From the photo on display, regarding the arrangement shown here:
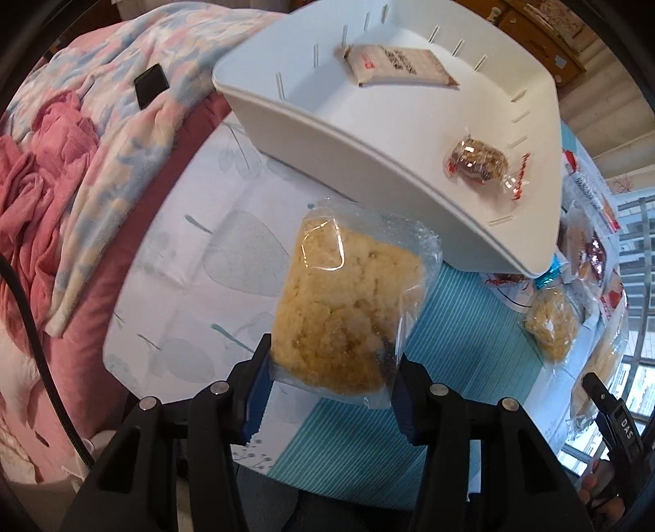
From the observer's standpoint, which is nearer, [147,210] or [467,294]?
[467,294]

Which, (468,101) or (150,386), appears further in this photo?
(468,101)

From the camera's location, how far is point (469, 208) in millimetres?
191

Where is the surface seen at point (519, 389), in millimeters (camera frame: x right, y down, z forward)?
(209, 121, 191)

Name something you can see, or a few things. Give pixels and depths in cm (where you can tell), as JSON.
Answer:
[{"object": "white bin", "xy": [368, 135]}, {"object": "clear-wrapped crumbly cake", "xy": [348, 303]}, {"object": "tablecloth", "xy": [196, 286], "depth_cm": 17.8}, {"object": "flat brown packet", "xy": [401, 66]}, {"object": "small wrapped nut sweet", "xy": [479, 162], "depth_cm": 16.9}]

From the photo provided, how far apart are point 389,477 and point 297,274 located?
0.219m

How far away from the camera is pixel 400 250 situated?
0.333 ft

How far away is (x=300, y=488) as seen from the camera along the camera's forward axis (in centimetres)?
17.2

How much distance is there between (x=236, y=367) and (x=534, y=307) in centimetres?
25.1

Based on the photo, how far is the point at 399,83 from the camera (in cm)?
19.4

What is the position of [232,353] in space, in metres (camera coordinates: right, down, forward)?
(-0.070, 0.058, 0.177)

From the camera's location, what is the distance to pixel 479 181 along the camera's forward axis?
0.596 feet

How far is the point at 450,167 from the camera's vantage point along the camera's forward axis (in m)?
0.190

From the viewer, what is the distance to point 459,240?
5.08 inches

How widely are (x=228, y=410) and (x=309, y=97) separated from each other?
0.777 ft

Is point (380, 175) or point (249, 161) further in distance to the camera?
point (249, 161)

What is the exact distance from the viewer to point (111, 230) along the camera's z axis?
287 mm

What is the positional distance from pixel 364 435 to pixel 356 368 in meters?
0.131
